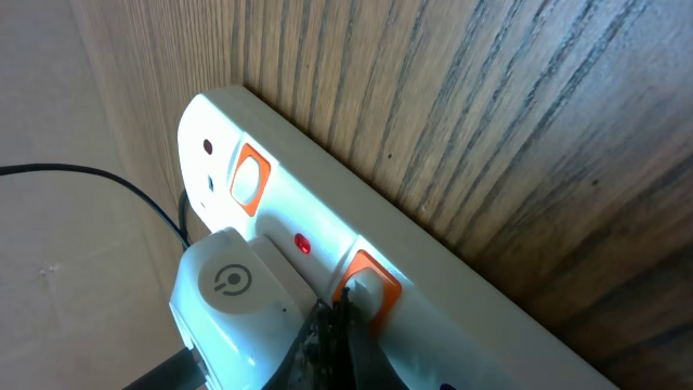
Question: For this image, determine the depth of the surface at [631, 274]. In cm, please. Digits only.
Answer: 6.6

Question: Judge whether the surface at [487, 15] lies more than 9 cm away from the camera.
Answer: No

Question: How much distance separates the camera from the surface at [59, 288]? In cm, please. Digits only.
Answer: 48.1

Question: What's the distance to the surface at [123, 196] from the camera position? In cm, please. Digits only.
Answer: 45.6

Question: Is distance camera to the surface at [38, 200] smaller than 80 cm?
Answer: Yes

